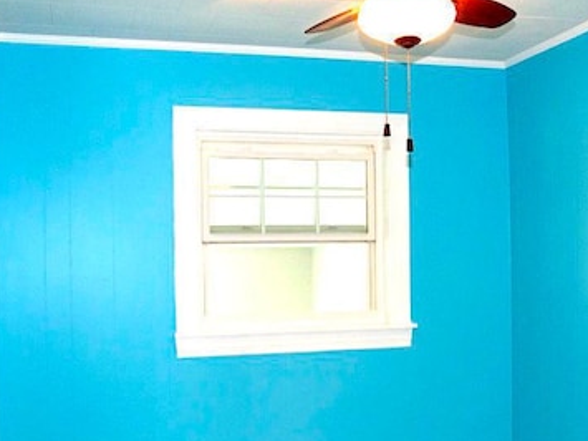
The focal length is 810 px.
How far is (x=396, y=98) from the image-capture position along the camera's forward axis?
403 cm

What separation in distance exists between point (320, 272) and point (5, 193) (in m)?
1.49

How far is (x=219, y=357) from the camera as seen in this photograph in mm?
3726

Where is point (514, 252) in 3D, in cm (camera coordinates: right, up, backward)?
(113, -17, -407)

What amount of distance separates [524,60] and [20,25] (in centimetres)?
233

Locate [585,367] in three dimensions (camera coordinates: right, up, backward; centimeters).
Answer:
(128, -64, -343)

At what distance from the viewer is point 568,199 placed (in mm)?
3601

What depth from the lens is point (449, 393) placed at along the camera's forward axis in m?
3.98

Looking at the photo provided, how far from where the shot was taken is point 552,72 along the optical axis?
3.73m

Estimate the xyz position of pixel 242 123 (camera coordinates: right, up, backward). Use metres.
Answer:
(-0.24, 0.45, -3.81)

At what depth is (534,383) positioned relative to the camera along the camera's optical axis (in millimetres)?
3847

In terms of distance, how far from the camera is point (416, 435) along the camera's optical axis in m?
3.93

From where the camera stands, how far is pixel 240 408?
374cm

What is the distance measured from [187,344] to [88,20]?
4.75 ft

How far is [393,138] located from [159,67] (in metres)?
1.16

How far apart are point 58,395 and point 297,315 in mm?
1146

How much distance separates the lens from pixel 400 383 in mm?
3925

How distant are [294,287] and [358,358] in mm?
474
